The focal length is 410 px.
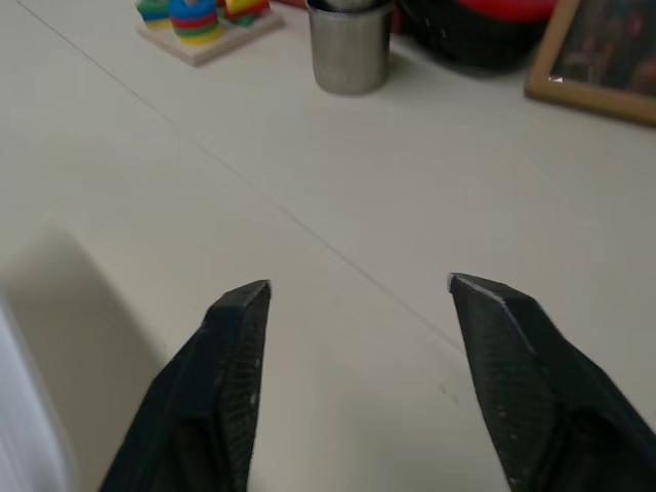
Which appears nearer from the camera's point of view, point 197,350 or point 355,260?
point 197,350

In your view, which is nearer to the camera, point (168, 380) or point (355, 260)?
point (168, 380)

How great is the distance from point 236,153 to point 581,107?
0.957ft

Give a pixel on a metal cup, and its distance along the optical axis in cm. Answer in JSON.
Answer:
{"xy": [351, 46], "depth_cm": 32.7}

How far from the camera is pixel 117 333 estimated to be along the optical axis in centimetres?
22.2

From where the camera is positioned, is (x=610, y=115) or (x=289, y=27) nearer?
(x=610, y=115)

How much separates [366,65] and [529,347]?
328 millimetres

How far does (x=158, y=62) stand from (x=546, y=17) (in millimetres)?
374

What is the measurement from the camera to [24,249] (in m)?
0.263

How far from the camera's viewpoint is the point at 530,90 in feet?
1.151

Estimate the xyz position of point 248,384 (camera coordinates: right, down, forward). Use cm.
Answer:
(-1.4, 2.5, 7.5)

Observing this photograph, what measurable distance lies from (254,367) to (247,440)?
0.013 meters

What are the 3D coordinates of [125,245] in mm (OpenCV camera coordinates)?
(-131, -2, 263)

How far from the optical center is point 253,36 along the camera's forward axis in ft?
1.447

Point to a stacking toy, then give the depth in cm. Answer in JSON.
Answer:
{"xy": [199, 17], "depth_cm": 39.6}

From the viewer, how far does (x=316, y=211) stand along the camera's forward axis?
0.923ft

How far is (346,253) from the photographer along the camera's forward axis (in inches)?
10.16

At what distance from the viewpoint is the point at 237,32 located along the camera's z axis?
0.430 metres

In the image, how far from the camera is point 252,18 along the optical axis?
0.438m
